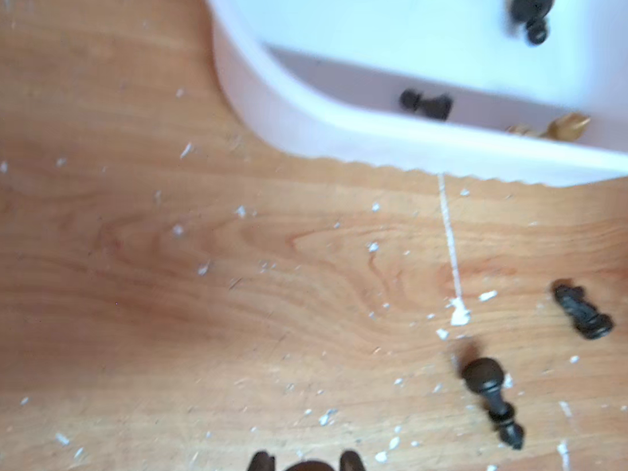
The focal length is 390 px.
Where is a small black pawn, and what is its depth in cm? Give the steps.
Pixel: (483, 374)
Endpoints: (476, 359), (520, 448)
Size in pixels = √((520 - 476)² + (448 - 359)²) = 99 px
Actual size ≈ 4.7 cm
Depth = focal length × actual size / size in pixels = 390 × 4.7 / 99 = 18.5 cm
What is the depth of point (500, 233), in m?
0.21
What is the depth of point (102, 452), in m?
0.14
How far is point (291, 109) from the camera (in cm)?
11.4
